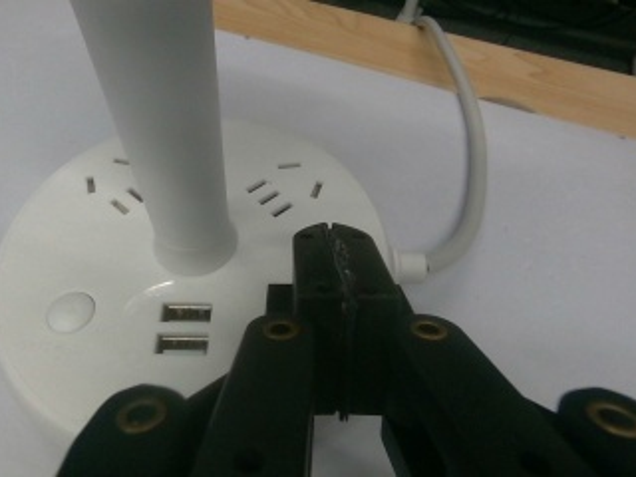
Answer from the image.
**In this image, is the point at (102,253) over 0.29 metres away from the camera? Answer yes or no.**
no

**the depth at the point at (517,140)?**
The point at (517,140) sits about 21.7 centimetres away.

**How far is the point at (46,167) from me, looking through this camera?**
17.5 centimetres, roughly.

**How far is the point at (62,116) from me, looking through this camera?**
Depth: 19.4 centimetres.

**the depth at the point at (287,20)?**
29.7 centimetres or so.

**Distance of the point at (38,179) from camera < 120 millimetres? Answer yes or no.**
no

